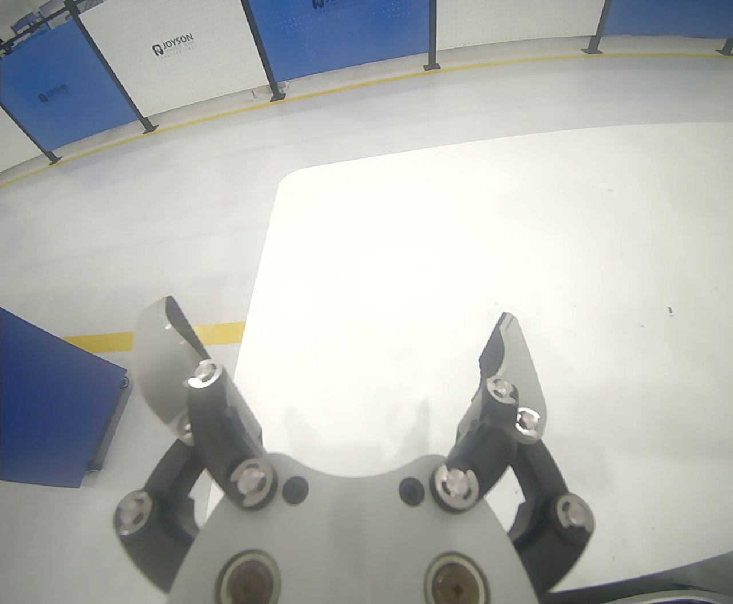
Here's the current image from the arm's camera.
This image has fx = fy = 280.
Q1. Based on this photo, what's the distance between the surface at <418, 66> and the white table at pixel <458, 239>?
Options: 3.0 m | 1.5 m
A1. 3.0 m

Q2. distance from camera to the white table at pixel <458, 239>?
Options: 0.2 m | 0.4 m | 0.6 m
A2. 0.4 m

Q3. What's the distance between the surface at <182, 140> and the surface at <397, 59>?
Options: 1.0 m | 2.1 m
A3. 2.1 m

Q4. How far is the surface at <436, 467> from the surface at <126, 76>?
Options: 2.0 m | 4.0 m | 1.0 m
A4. 4.0 m

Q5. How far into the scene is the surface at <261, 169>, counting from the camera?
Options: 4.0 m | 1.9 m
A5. 1.9 m

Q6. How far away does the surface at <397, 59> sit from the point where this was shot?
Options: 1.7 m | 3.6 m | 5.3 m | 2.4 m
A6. 2.4 m

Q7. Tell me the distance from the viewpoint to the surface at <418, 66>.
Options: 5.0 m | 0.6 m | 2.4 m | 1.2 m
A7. 2.4 m

